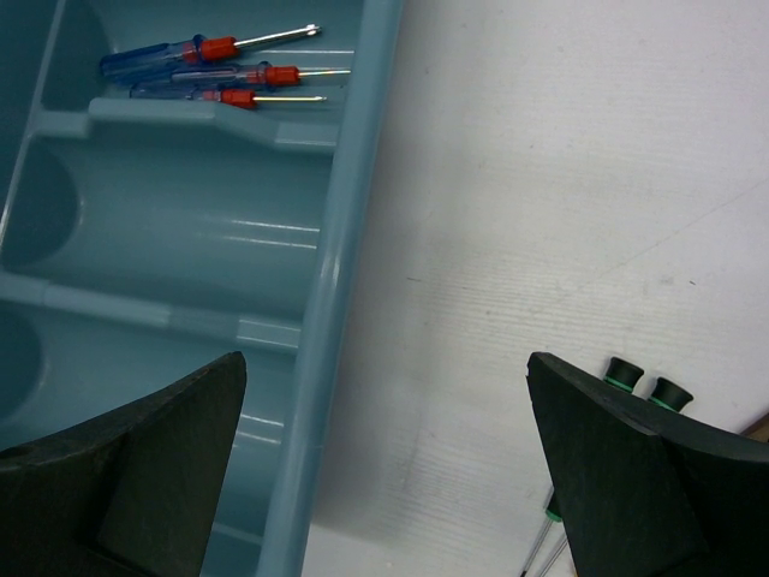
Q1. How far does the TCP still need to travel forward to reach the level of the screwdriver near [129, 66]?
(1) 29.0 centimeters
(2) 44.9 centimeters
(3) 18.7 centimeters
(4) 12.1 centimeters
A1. 1

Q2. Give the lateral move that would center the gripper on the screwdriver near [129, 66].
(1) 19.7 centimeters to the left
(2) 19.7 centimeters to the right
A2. 1

